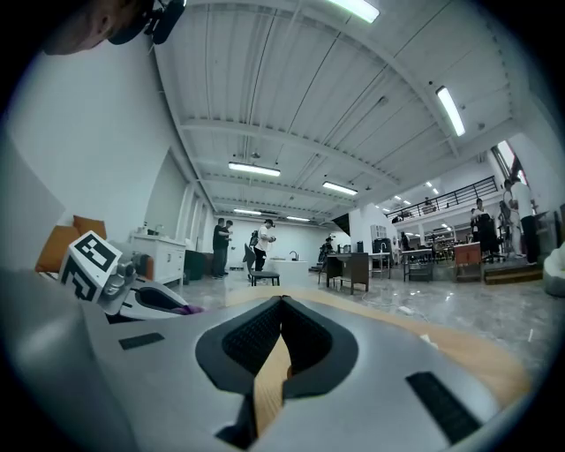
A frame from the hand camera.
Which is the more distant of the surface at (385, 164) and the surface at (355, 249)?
The surface at (355, 249)

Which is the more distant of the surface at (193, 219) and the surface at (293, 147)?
The surface at (193, 219)

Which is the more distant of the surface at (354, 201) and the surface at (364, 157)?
The surface at (354, 201)

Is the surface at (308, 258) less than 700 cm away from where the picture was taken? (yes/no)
Yes

